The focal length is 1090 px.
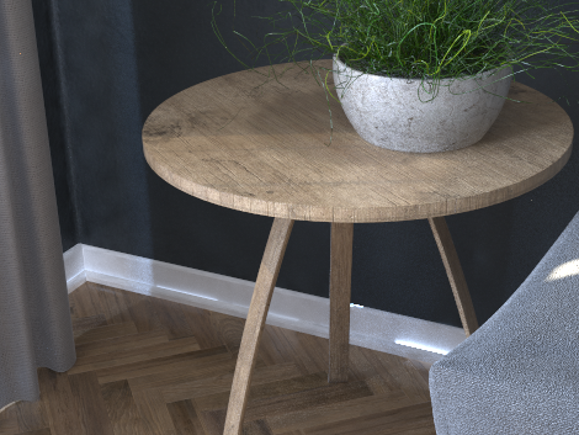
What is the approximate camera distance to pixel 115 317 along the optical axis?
2.26m

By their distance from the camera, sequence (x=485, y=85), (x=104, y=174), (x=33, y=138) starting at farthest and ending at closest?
(x=104, y=174) → (x=33, y=138) → (x=485, y=85)

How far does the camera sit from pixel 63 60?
7.28ft

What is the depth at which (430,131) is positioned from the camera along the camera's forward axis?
1.37 m

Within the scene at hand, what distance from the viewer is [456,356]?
1032mm

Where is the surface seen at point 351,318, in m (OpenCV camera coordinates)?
(0.12, 0.20, 2.13)

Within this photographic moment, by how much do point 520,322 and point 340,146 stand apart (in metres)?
0.46

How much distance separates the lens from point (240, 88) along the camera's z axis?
1673 millimetres

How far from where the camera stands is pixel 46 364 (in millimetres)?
2081

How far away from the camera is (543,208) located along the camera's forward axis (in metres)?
1.87

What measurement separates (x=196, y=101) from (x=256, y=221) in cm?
57

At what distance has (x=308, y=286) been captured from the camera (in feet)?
7.08

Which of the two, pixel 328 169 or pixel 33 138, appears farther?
pixel 33 138

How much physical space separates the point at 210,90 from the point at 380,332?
2.23 feet

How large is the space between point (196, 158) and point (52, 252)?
64 centimetres

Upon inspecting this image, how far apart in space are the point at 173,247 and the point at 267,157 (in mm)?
908

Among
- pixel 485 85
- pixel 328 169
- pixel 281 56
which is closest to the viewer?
pixel 485 85

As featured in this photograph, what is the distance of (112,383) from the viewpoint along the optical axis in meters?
2.04

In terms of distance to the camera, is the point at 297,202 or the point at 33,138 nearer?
the point at 297,202

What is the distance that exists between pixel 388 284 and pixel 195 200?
43 cm

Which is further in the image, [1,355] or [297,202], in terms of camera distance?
[1,355]

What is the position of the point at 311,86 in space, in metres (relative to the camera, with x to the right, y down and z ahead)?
(0.03, -0.20, 1.67)

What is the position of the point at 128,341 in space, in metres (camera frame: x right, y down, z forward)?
(-0.32, 0.25, 2.17)
